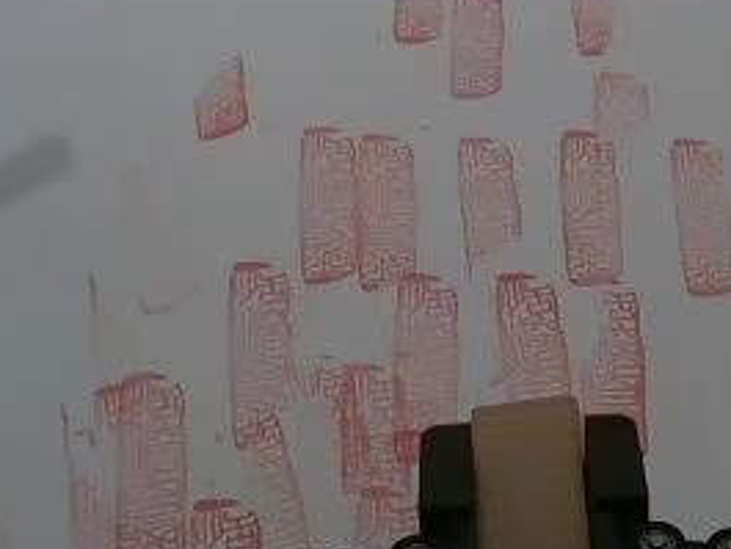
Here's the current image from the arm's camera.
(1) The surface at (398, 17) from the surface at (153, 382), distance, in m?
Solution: 0.105 m
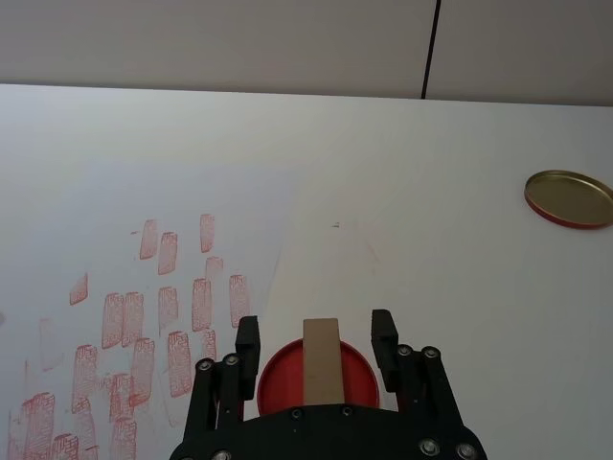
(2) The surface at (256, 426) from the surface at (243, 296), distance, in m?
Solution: 0.169 m
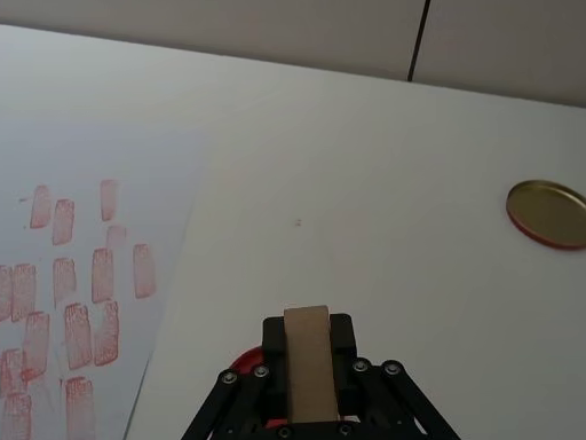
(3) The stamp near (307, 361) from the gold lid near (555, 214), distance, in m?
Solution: 0.282 m
